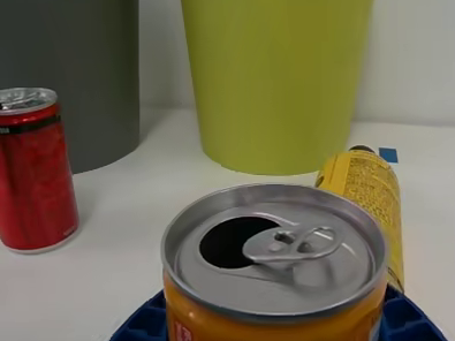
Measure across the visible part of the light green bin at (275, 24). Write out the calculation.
Actual size ~ 16.2 cm
Edge pixels: (187, 39), (364, 39)
Apparent size = 364 - 187 = 177 px
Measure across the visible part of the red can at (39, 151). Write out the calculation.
Actual size ~ 11.2 cm
Edge pixels: (39, 89), (39, 251)
Apparent size = 251 - 89 = 162 px
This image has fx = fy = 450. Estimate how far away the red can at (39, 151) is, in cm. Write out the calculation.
Depth = focal length * actual size / apparent size = 450 * 11.2 / 162 = 31.1 cm
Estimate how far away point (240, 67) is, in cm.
38.7
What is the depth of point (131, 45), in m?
0.433
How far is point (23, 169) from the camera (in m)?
0.286
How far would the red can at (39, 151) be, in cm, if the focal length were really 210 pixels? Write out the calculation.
Depth = focal length * actual size / apparent size = 210 * 11.2 / 162 = 14.5 cm
